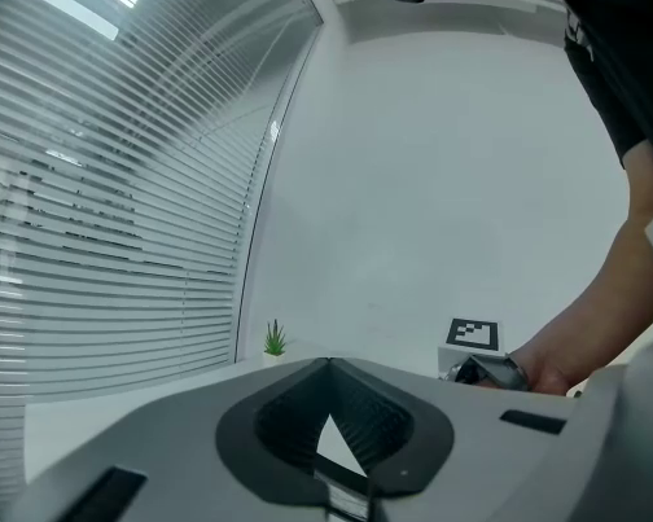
As far as I can tell, the surface at column 307, row 229 is 84.0 centimeters from the camera.
In this photo, of the surface at column 432, row 154 and the surface at column 249, row 367, the more distant one is the surface at column 432, row 154.
Measured from the camera, the surface at column 460, row 271 is 58.9 centimeters away.
Measured from the camera, the surface at column 384, row 343 is 67.1 centimeters away.
From the lens, the surface at column 239, row 232 is about 55.5 centimeters away.
